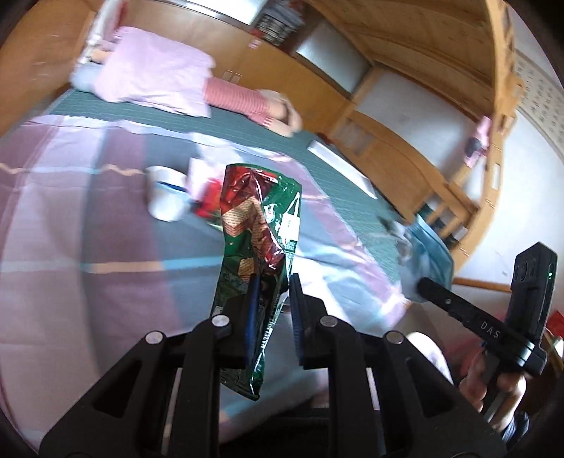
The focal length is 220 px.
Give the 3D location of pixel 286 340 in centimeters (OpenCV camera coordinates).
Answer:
(1.8, 16.4, 28.0)

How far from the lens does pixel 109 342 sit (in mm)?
153

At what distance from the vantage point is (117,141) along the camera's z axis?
37.3cm

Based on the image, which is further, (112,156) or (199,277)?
(112,156)

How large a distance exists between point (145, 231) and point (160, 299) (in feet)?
0.359

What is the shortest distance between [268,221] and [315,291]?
30.5cm

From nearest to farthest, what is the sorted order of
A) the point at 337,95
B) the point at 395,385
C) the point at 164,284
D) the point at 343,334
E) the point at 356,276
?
the point at 395,385 < the point at 343,334 < the point at 164,284 < the point at 356,276 < the point at 337,95

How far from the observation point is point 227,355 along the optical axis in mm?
64

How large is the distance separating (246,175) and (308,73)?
1655 millimetres

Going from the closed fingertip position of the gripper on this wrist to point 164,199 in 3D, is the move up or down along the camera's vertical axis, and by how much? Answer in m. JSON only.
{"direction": "up", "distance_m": 0.074}

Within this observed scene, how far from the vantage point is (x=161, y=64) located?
1.846 ft

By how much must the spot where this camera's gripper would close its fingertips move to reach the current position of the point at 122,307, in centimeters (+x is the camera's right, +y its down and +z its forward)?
(-17.2, 5.7, 6.0)

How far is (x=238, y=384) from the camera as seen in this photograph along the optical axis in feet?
0.327

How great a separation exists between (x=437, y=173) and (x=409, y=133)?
16.36 inches

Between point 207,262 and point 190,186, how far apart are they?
0.424 feet

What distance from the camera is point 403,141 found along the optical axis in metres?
1.309

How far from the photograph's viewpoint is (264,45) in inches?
40.44

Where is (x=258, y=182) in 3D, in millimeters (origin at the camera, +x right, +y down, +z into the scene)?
(-8, -24, 117)

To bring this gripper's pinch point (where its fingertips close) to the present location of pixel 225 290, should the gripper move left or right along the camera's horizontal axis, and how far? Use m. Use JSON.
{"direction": "left", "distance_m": 0.028}

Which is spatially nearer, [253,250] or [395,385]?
[395,385]

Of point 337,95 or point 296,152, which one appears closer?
point 296,152

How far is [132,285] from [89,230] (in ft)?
0.353

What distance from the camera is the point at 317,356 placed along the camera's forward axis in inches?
2.56

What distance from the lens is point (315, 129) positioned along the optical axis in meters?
1.764

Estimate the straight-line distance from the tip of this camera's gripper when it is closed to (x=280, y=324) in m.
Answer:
0.199

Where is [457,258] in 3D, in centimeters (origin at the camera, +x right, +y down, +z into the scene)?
(84.5, 14.5, 71.6)

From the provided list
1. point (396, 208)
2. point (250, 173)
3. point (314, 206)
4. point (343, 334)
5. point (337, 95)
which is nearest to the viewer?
point (343, 334)
